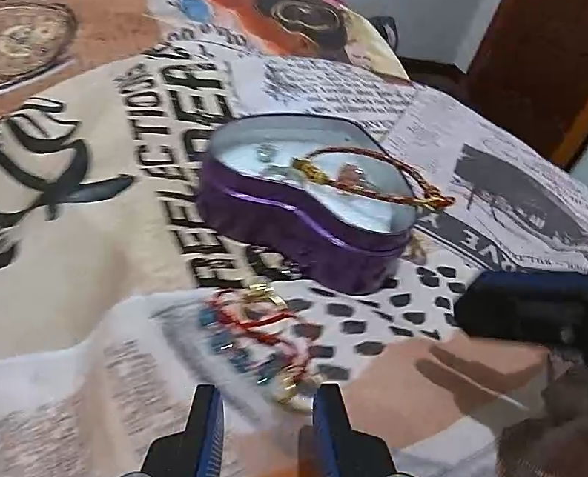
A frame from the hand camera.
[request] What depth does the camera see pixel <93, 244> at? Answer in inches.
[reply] 6.9 inches
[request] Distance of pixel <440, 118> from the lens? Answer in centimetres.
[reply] 36.0 centimetres
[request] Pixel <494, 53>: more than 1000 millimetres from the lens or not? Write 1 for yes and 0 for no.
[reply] 1
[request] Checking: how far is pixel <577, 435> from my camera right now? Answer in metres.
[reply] 0.138 metres
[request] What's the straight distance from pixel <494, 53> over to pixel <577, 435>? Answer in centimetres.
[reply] 221.3 centimetres
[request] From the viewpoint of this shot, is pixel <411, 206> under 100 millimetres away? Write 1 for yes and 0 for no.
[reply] 0
